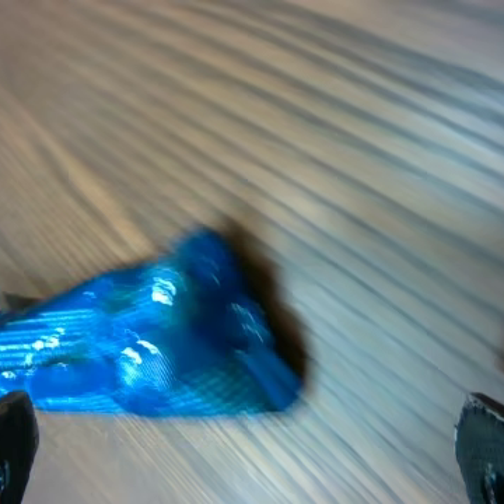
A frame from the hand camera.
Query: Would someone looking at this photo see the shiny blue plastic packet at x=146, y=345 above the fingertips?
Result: yes
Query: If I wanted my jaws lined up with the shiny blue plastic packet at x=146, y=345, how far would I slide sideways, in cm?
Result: 2.8 to the left
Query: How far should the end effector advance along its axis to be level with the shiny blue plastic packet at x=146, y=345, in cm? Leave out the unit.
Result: 3.3
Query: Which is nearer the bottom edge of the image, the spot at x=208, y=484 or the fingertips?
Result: the spot at x=208, y=484
